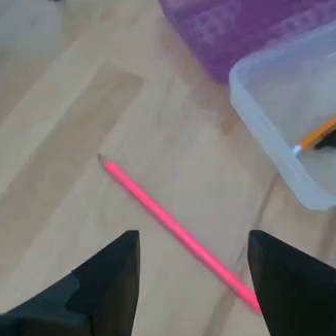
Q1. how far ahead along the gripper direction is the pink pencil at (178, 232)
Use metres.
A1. 0.121 metres

